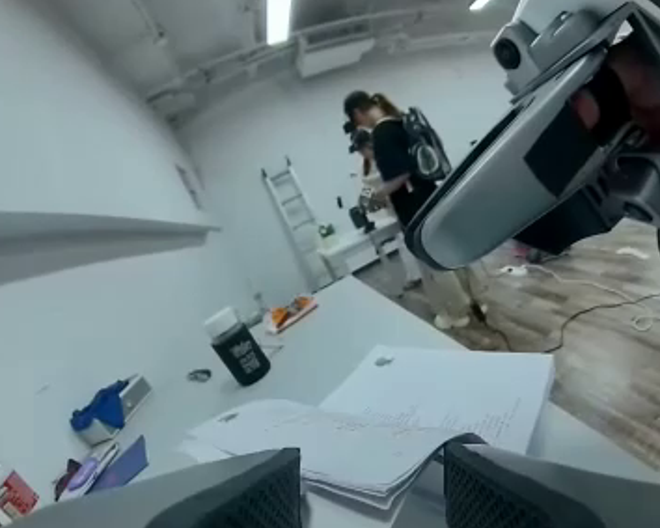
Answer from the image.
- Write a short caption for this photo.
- A robot gripper reaches toward papers on a white table while people stand in the background of a workroom.
- Seen from the camera, which is farther off, point x=114, y=237 or point x=575, y=319?
- point x=114, y=237
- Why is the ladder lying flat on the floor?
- It isn't lying flat; the ladder is upright against the wall.
- For this image, determine the depth of the person at pixel x=390, y=157. (in metres) No need to be exact.
- approx. 1.4 m
- Checking: how far is point x=358, y=305 from my camera right now, in metres? No need to be exact.
- approx. 0.7 m
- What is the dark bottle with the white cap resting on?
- The white table
